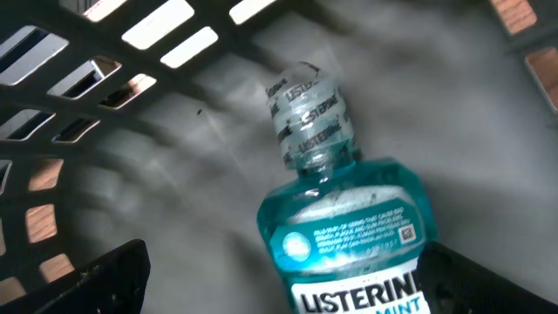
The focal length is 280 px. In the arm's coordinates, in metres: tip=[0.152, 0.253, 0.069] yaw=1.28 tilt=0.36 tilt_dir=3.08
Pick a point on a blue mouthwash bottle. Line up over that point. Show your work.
Blue mouthwash bottle: pixel (349, 219)
Spot straight below the gripper: (281, 240)
Offset right in the image ≈ 0.025 m
Offset up in the image ≈ 0.011 m
Image right, in the arm's axes = (cos(yaw), sin(yaw)) = (cos(1.28), sin(1.28)) = (0.287, 0.958)
Image up, in the arm's axes = (-sin(yaw), cos(yaw)) = (-0.958, 0.287)
Move = offset right · image right + offset up · image up = 0.025 · (0.287, 0.958) + 0.011 · (-0.958, 0.287) = (-0.003, 0.027) m
New position = tip + move = (0.152, 0.253) + (-0.003, 0.027) = (0.149, 0.280) m
Length of the move = √((-0.003)² + 0.027²) = 0.027 m
Lined up to begin with (within 0.02 m)? 0.027 ≥ 0.02, so no
